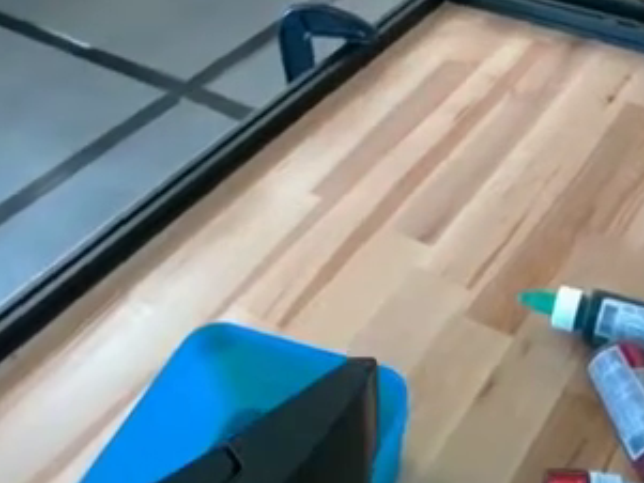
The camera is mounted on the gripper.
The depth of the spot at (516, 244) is 49.5 centimetres.
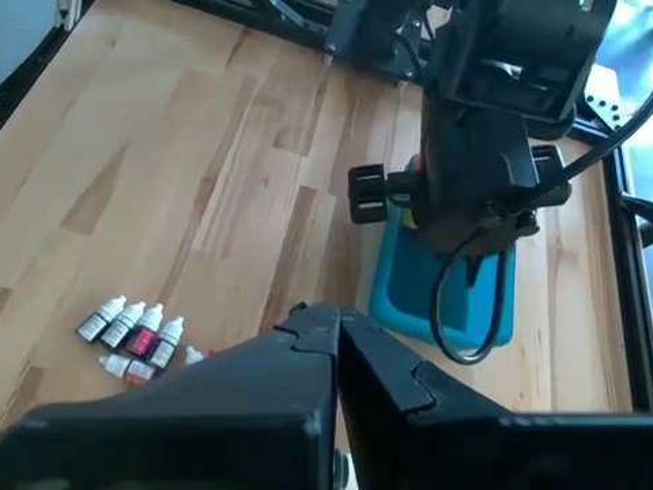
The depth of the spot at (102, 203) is 43.3 centimetres.
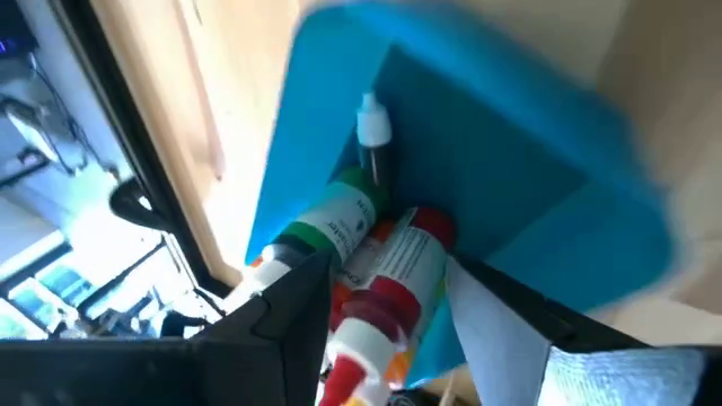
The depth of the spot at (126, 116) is 30.9 centimetres.
